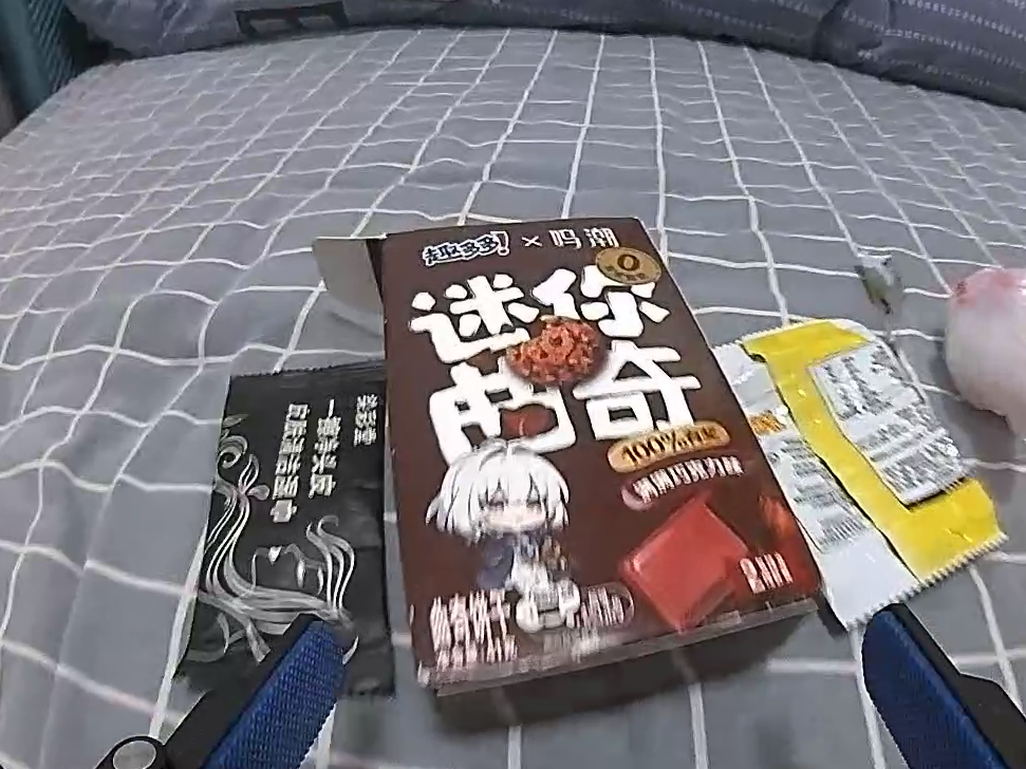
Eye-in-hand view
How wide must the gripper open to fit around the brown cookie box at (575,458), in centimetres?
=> 8.9cm.
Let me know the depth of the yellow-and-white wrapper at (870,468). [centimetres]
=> 20.2cm.
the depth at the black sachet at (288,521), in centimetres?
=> 17.5cm.
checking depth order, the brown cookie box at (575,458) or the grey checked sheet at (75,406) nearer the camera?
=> The brown cookie box.
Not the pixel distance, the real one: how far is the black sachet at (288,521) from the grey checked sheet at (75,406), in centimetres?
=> 14.1cm.
